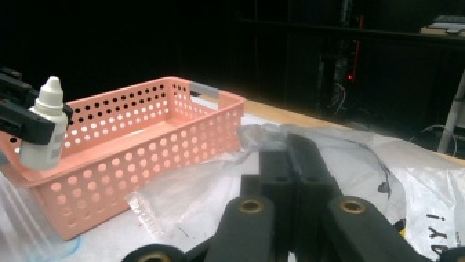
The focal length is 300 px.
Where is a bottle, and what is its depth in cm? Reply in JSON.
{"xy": [40, 156], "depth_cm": 25.9}
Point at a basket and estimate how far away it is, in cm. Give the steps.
Pixel: (140, 144)
Edge pixels: (25, 187), (244, 106)
Size in the image = sqrt((244 - 25)^2 + (187 - 106)^2) = 233 px
Physical size: about 27.1 cm
Distance from the camera = focal length * physical size / size in the image = 300 * 27.1 / 233 = 34.9 cm
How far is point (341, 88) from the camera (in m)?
2.05
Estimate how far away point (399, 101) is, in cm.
181.4
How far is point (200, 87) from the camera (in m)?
0.50
